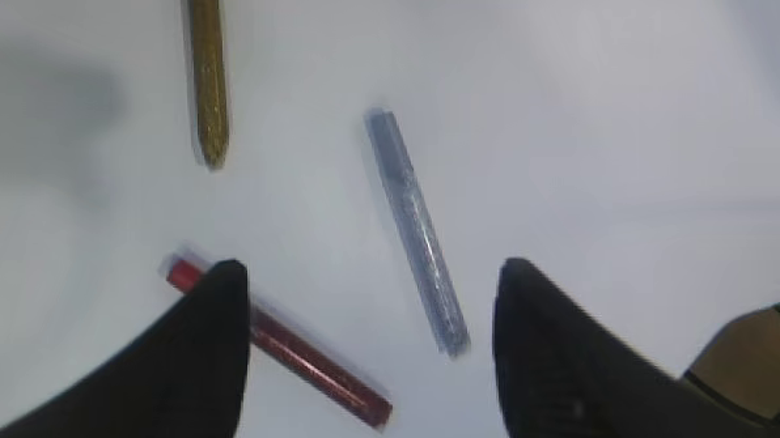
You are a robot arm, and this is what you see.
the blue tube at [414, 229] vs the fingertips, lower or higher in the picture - Higher.
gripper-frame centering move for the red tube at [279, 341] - 0.042m left, 0.130m down.
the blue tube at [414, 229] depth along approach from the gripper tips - 0.192m.
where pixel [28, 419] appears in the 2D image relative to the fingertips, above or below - Below.
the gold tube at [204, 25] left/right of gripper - Left.
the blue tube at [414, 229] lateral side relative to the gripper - Right.
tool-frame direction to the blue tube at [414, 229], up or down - Down.
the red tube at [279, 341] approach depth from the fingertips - 0.151m.
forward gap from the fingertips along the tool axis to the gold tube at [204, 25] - 0.197m.
